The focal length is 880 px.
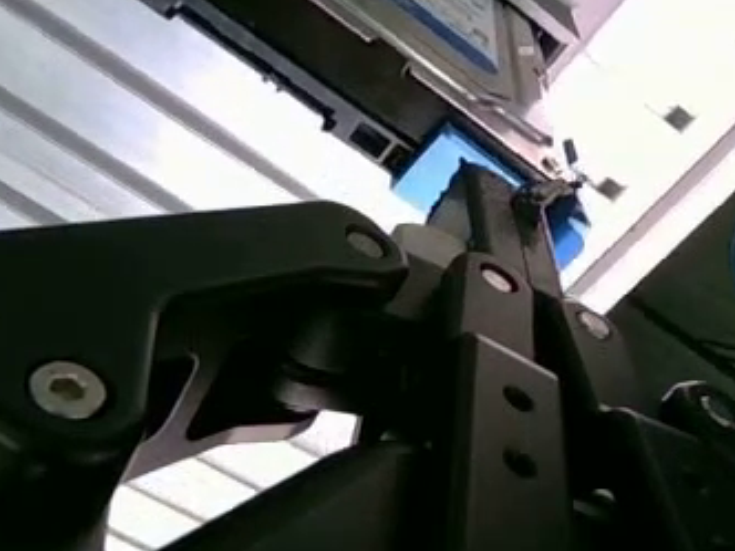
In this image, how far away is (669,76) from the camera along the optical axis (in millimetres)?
331

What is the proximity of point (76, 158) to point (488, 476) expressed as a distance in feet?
1.07

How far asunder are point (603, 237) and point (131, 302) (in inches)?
12.19

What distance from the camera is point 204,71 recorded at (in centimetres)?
34.7

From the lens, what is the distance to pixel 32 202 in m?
0.39

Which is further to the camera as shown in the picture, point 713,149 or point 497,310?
point 713,149

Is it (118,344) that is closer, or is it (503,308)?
(118,344)

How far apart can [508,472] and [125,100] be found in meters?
0.31

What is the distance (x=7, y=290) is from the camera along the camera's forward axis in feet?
0.27

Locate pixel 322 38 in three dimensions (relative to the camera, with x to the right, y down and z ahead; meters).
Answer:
(-0.009, -0.048, 0.178)

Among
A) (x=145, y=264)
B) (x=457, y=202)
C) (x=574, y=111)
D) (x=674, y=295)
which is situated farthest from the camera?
(x=674, y=295)

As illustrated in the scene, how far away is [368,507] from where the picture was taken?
80 mm

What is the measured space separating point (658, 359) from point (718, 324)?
0.11 m

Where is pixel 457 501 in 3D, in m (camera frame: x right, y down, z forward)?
(0.008, 0.020, 0.076)

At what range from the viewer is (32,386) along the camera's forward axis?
0.07m

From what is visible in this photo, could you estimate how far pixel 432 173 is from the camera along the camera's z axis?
0.617 feet

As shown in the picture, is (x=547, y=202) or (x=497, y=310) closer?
(x=497, y=310)

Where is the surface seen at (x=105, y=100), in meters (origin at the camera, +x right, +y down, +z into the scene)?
(-0.104, -0.070, 0.358)

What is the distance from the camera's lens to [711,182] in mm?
352

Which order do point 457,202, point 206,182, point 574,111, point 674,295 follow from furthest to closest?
point 674,295, point 206,182, point 574,111, point 457,202

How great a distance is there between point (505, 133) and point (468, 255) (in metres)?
0.07

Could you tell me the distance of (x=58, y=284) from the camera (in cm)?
8.5
